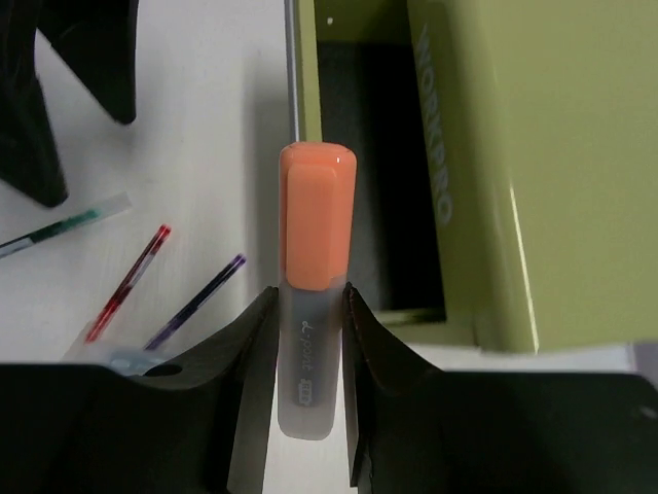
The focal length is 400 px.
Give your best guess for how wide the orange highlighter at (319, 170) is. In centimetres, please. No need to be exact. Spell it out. Two centimetres.
